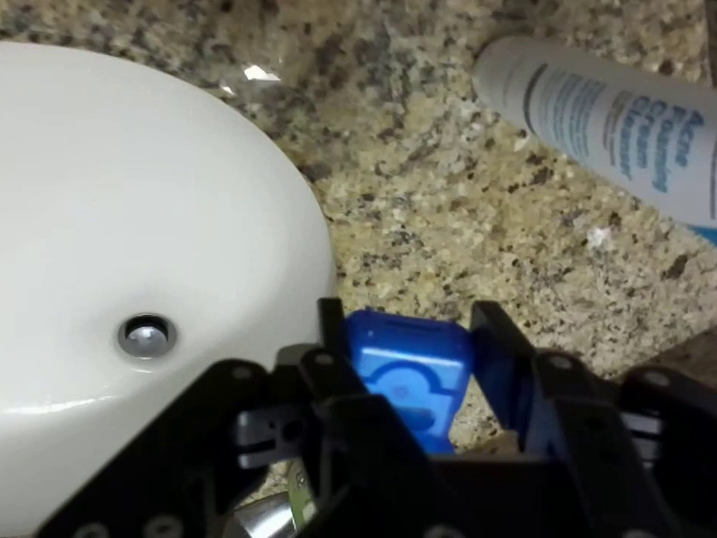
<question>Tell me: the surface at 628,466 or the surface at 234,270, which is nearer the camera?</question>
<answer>the surface at 628,466</answer>
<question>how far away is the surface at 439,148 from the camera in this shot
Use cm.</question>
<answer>30.9cm</answer>
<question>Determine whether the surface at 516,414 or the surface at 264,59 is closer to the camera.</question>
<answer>the surface at 516,414</answer>
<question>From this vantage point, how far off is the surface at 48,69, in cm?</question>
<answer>23.7cm</answer>
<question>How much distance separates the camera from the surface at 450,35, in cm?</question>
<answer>27.7cm</answer>
